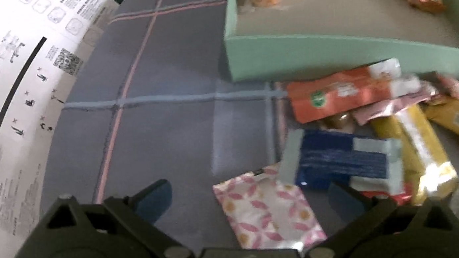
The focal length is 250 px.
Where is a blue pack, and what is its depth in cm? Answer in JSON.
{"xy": [339, 161], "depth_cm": 17.3}
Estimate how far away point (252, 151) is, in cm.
20.4
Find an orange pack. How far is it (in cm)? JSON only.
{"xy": [339, 95], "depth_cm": 19.3}
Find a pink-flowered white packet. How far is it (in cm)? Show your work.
Pixel: (269, 211)
Edges: (233, 231), (304, 195)
Apparent size = sqrt((304 - 233)^2 + (231 - 195)^2) = 80 px
True size ≈ 5.7 cm
Distance from the camera = focal length * true size / apparent size = 250 * 5.7 / 80 = 17.8 cm
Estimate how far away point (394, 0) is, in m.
0.316
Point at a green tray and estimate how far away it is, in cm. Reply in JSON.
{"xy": [312, 51], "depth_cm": 20.5}
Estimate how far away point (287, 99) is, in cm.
22.8
